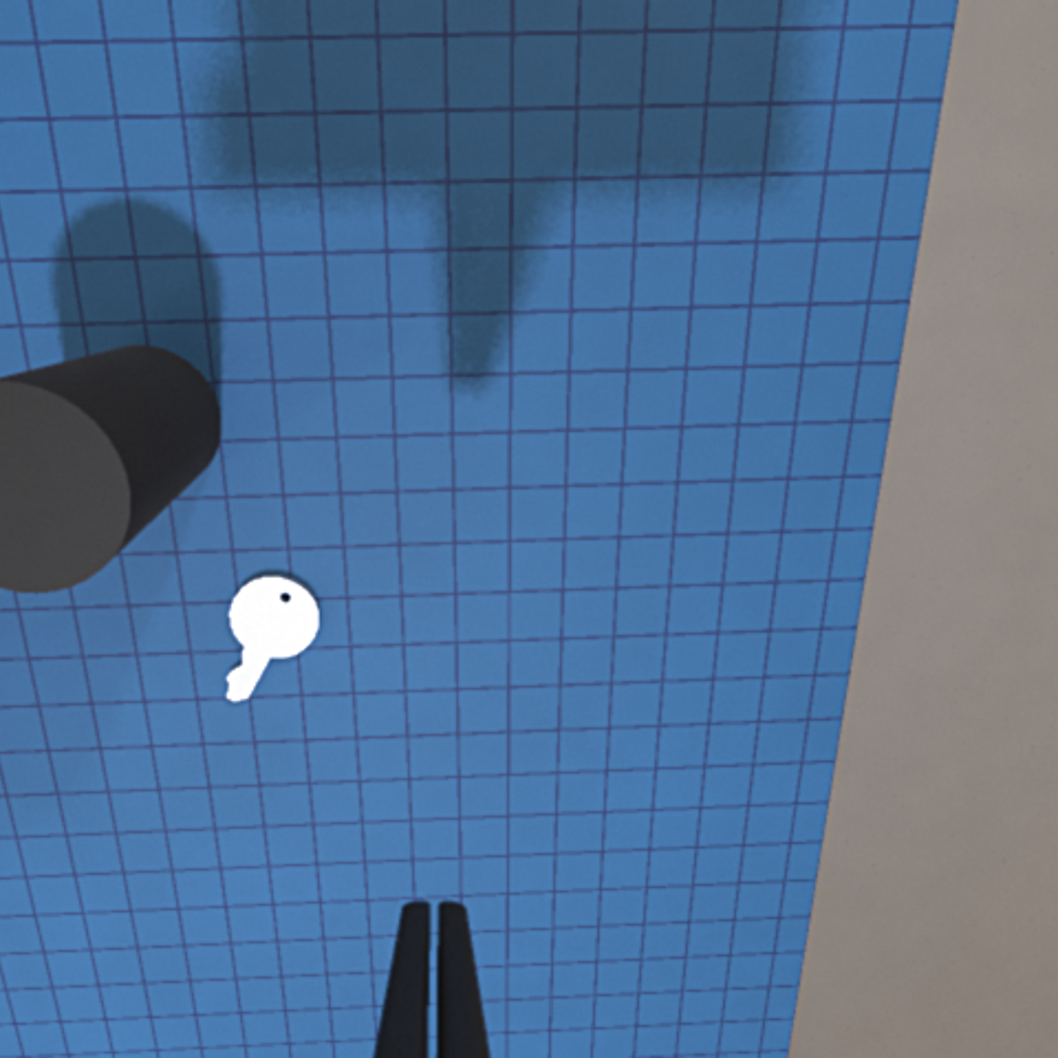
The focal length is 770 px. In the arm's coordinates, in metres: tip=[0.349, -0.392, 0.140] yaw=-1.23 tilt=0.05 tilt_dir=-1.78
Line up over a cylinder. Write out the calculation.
Cylinder: pixel (58, 463)
Spot straight below the gripper: (420, 572)
Offset right in the picture ~ -0.067 m
Offset up in the picture ~ 0.050 m
Picture right, in the arm's axes = (cos(yaw), sin(yaw)) = (cos(-1.23), sin(-1.23)) = (0.334, -0.942)
Picture up, in the arm's axes = (-sin(yaw), cos(yaw)) = (0.942, 0.334)
Move = offset right * picture right + offset up * picture up = -0.067 * (0.334, -0.942) + 0.050 * (0.942, 0.334) = (0.025, 0.080) m
Goal = tip + move = (0.349, -0.392) + (0.025, 0.080) = (0.374, -0.312) m
Length of the move = sqrt(0.025**2 + 0.080**2) = 0.084 m
Lined up before the move (within 0.02 m)? 0.084 >= 0.02, so no
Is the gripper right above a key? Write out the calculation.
Key: pixel (270, 627)
Spot straight below the gripper: (420, 572)
Offset right in the picture ~ -0.045 m
Offset up in the picture ~ -0.016 m
Picture right, in the arm's axes = (cos(yaw), sin(yaw)) = (cos(-1.23), sin(-1.23)) = (0.334, -0.942)
Picture up, in the arm's axes = (-sin(yaw), cos(yaw)) = (0.942, 0.334)
Move = offset right * picture right + offset up * picture up = -0.045 * (0.334, -0.942) + (-0.016) * (0.942, 0.334) = (-0.030, 0.037) m
Goal = tip + move = (0.349, -0.392) + (-0.030, 0.037) = (0.319, -0.355) m
Length of the move = sqrt((-0.030)**2 + 0.037**2) = 0.048 m
Lined up (within 0.02 m)? 0.048 >= 0.02, so no
